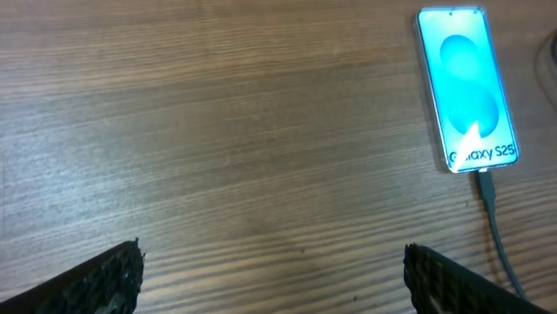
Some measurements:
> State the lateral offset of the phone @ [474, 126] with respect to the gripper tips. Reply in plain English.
Maybe 0.171 metres to the right.
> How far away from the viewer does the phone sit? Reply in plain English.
Close to 0.243 metres.
